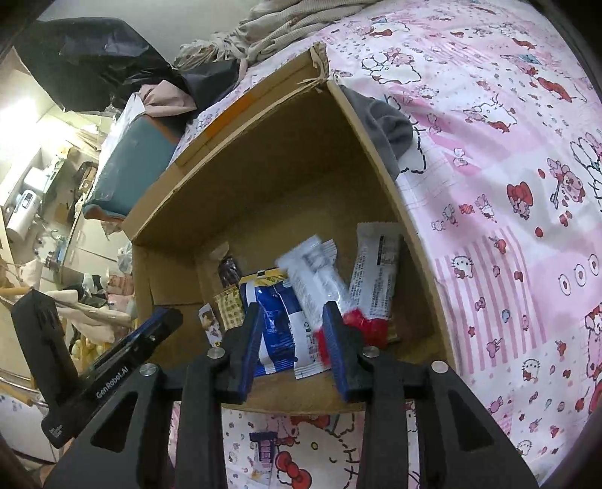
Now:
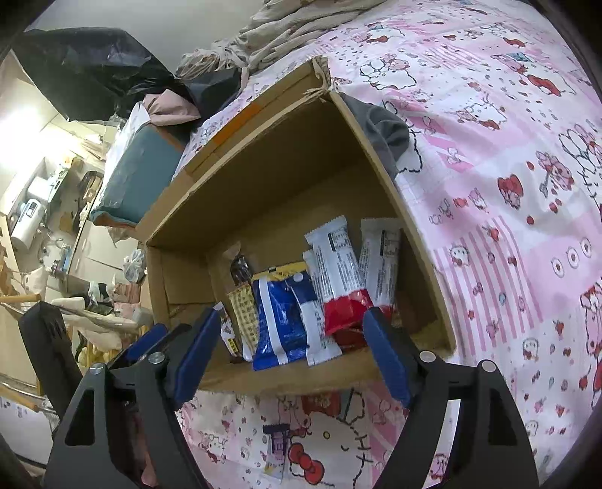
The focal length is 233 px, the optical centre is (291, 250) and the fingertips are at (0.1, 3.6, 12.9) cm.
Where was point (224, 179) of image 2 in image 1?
[213, 174]
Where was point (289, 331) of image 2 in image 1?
[276, 340]
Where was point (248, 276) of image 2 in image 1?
[236, 278]
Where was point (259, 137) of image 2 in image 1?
[249, 129]
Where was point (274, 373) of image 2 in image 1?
[261, 382]
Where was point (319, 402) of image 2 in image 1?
[307, 412]
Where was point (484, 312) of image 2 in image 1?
[486, 329]
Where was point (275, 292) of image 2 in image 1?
[262, 298]
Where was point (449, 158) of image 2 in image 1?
[456, 160]
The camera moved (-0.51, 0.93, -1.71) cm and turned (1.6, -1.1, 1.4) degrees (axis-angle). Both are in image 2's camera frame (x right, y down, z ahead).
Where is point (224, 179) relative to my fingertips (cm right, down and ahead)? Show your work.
Match in image 1: (213, 174)
Lens distortion: too large to triangulate
Depth by eye ~ 20.2 cm
Right of the camera ~ -6.2 cm
Down from the camera ~ -6.5 cm
Offset = (right, down, depth) - fingertips = (-6.2, -6.5, 20.2) - (0.1, 3.6, 12.9) = (-6.3, -10.1, 7.3) cm
Between the fingers? no
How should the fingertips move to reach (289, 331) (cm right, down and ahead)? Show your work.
Match in image 1: (276, 340)
Lens distortion: too large to triangulate
Depth by eye ~ 20.8 cm
Right of the camera ~ -0.2 cm
Down from the camera ~ 7.5 cm
Offset = (right, down, depth) - fingertips = (-0.2, 7.5, 20.8) - (0.1, 3.6, 12.9) = (-0.3, 3.9, 7.9) cm
Between the fingers? no
